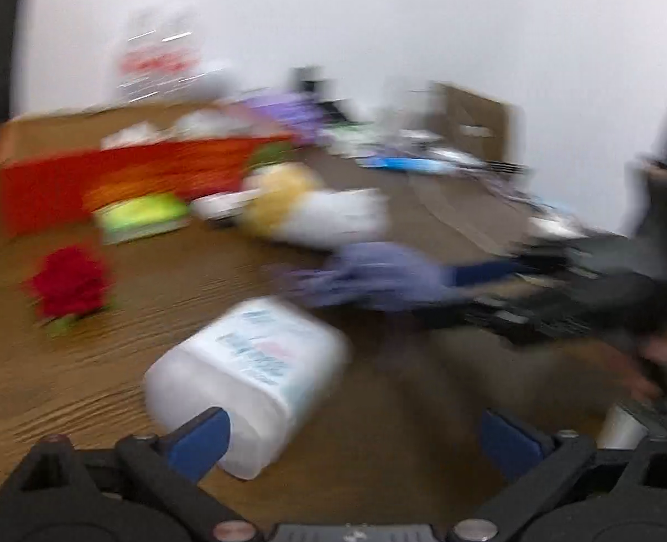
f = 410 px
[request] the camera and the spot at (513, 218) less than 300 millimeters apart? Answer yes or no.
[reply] No
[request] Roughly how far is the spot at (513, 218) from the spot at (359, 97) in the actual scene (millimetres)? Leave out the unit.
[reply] 538
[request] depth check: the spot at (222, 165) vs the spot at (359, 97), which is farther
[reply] spot at (359, 97)
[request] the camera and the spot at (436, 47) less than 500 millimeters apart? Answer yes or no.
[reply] No
